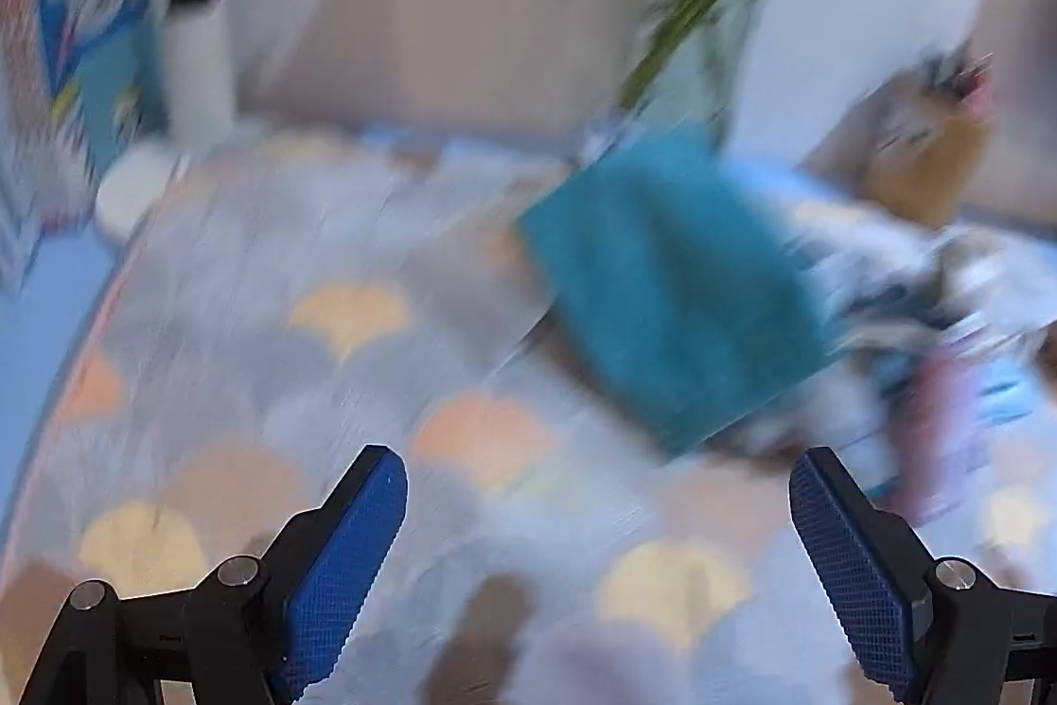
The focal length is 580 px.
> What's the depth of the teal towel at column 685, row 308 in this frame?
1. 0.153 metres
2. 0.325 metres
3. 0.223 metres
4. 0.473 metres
3
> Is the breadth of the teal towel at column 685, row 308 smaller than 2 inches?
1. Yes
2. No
2
